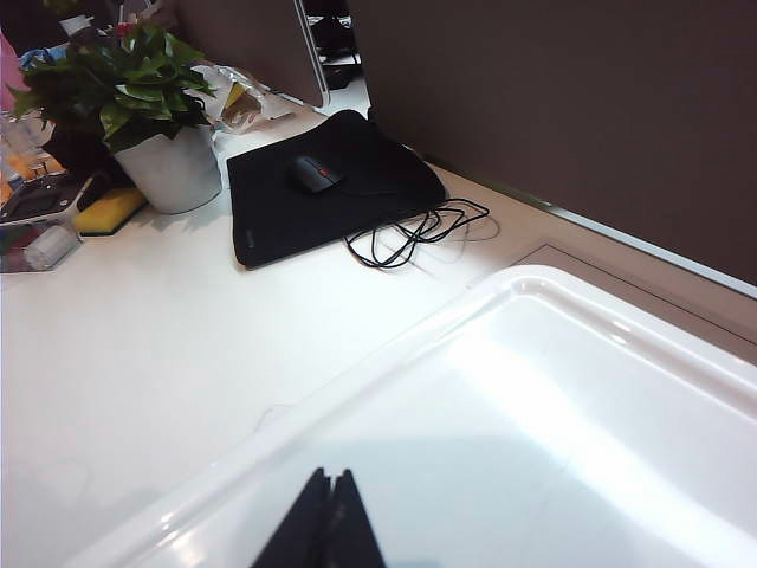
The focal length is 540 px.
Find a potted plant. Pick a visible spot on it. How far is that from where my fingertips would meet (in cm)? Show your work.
Where the fingertips would meet: at (335, 491), depth ≈ 9.6 cm
Potted plant: at (124, 94), depth ≈ 71.0 cm
Forward = object depth - fingertip depth = 71.0 - 9.6 = 61.4 cm
Right of the fingertips ≈ -33.3 cm
Down from the fingertips ≈ -28.4 cm
Total distance = √(forward² + right² + down²) = √(61.4² + (-33.3)² + (-28.4)²) = 75.4 cm
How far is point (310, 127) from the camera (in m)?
1.05
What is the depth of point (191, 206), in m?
0.88
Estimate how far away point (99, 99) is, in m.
0.73
